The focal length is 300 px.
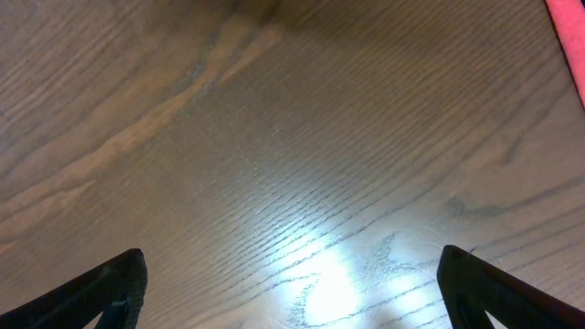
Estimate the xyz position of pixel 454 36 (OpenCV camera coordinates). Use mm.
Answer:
(121, -94, 216)

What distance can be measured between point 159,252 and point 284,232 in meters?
0.116

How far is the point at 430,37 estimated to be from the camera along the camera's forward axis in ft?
0.713

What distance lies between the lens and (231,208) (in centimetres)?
25.4

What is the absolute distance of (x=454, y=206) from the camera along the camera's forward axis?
9.52 inches

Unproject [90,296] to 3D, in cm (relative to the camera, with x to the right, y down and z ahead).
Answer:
(-5.0, 3.3, 7.3)

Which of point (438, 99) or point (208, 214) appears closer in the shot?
point (438, 99)

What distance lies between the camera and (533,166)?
0.231 m

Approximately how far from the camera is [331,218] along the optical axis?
0.821ft

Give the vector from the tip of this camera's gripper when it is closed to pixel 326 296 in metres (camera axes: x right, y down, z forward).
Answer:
(0.033, 0.085, 0.170)

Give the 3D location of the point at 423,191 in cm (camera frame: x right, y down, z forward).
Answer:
(10.9, 2.3, 24.1)

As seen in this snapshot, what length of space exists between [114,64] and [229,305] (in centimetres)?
23.1

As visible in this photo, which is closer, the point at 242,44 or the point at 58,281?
the point at 242,44

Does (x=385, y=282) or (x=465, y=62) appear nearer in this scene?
(x=465, y=62)

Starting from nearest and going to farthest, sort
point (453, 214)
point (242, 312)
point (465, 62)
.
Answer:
point (465, 62), point (453, 214), point (242, 312)

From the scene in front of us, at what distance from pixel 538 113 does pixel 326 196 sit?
17.3 centimetres

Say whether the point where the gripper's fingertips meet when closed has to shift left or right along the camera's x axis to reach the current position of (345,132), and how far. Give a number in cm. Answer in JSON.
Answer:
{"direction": "right", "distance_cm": 4.5}

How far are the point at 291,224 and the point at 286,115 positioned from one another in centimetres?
9.2

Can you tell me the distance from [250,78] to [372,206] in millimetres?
143

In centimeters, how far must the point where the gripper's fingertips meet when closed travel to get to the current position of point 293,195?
15.4

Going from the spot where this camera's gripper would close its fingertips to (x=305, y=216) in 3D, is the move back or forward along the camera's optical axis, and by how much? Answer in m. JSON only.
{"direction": "forward", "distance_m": 0.156}

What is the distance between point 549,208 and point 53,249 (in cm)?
43.3

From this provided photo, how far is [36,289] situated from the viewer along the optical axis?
282 mm

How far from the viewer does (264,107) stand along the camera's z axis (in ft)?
0.773

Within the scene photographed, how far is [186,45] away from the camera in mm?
230

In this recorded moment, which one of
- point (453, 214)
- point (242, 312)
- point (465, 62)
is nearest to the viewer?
point (465, 62)

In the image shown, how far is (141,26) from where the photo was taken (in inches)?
9.02
